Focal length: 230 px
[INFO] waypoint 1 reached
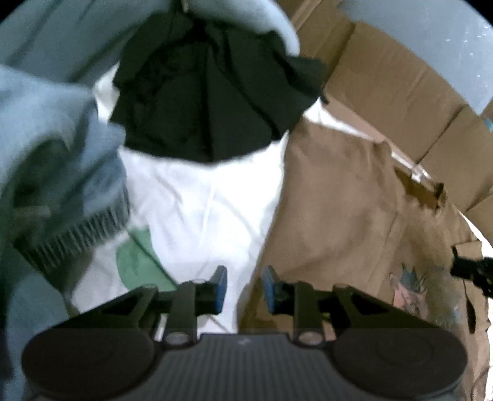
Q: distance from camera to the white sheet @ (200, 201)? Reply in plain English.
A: The depth is 0.214 m.
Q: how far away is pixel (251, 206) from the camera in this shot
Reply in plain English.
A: Estimated at 0.226 m.
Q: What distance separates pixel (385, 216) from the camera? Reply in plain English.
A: Its depth is about 0.261 m.
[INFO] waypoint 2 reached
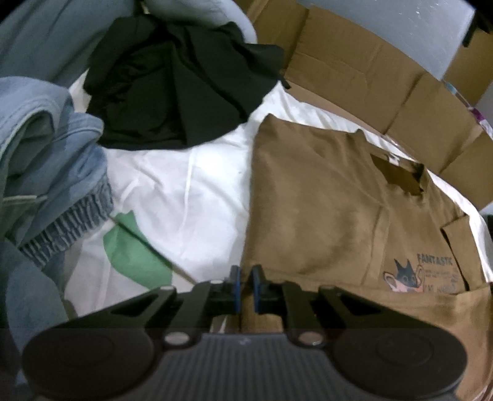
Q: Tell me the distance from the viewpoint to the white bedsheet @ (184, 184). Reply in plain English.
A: Depth: 0.208 m.
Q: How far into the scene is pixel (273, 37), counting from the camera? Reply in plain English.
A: Roughly 0.438 m.
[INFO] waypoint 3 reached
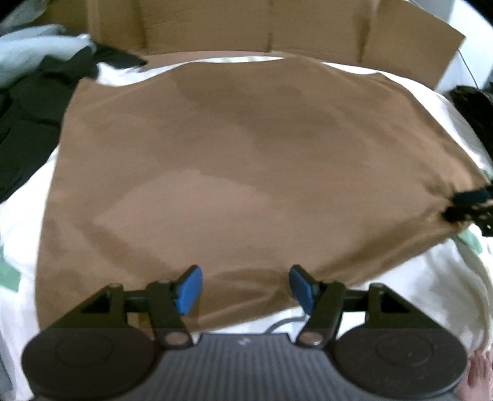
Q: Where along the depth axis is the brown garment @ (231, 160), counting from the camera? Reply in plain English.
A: About 0.197 m from the camera.
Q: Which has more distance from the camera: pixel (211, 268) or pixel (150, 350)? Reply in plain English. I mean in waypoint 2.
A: The more distant is pixel (211, 268).
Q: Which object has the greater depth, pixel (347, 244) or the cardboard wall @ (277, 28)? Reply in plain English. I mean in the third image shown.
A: That's the cardboard wall @ (277, 28).
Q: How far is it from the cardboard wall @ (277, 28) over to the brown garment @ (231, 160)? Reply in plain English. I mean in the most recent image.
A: My estimate is 0.379 m.
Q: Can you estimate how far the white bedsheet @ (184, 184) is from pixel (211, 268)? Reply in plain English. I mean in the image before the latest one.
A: The distance is about 0.084 m.
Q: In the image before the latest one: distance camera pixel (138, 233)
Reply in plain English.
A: About 0.170 m from the camera.
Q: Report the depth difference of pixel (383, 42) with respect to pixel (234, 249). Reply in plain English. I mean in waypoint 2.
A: The gap is 0.132 m.
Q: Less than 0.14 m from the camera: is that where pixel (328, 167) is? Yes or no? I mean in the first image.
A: no
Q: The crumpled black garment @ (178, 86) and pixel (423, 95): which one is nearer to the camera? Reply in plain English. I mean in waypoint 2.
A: The crumpled black garment @ (178, 86) is closer.
